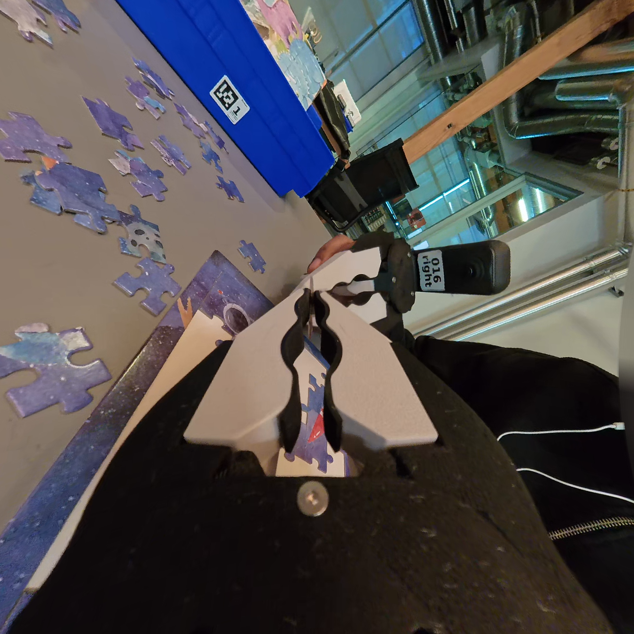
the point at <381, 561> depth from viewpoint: 43 mm
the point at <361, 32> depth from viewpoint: 4990 mm
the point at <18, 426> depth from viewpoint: 92 mm
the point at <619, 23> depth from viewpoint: 2063 mm
